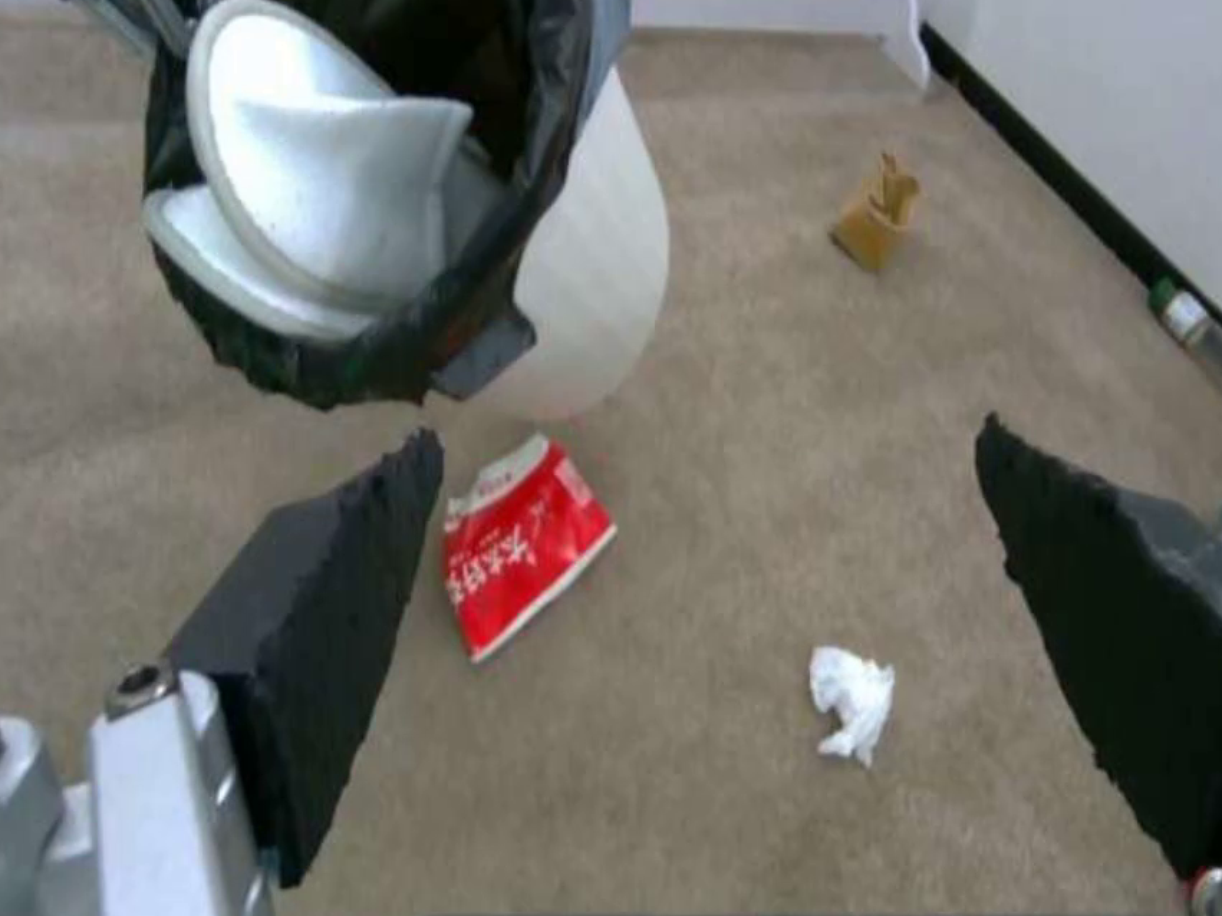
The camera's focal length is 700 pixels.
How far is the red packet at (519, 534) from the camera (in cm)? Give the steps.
Actual size ≈ 15.0 cm
Opposite edges: (448, 596), (584, 478)
Apparent size = √((584 - 448)² + (596 - 478)²) = 180 px
Depth = focal length · actual size / apparent size = 700 · 15.0 / 180 = 58.3 cm
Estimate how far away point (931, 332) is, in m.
1.034
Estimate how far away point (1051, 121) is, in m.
1.453
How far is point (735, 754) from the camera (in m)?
0.597
